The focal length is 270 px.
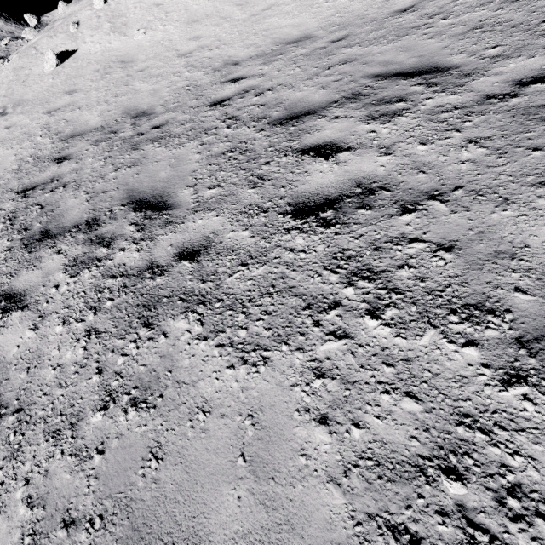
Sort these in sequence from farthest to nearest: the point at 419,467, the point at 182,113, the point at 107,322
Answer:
the point at 182,113
the point at 107,322
the point at 419,467

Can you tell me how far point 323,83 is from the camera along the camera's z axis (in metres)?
4.51

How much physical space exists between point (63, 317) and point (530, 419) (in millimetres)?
3721

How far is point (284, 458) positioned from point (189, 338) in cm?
113

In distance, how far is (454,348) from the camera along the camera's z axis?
1594mm

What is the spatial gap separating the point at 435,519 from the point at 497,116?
348 centimetres

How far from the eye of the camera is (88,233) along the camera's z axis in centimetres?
367

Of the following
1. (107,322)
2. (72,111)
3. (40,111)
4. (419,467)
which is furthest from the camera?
(40,111)

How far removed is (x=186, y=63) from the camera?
297 inches

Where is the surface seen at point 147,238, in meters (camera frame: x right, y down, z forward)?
(-1.48, -0.41, 3.24)

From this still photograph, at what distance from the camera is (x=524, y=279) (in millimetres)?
1693

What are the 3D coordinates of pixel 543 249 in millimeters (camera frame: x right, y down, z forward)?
(1757, -146, 1766)

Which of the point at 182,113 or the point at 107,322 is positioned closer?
the point at 107,322

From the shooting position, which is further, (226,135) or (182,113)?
(182,113)

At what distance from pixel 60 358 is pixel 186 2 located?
12.5 metres

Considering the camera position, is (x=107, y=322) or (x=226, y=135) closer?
(x=107, y=322)

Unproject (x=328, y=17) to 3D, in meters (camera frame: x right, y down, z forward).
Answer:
(1.40, -6.39, 6.82)

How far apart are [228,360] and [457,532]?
4.77 ft

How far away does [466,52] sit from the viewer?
3.75 m

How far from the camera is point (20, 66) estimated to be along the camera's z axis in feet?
35.4

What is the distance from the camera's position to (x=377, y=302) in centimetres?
193

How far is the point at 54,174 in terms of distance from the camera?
541 cm

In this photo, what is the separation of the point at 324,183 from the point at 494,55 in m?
2.94
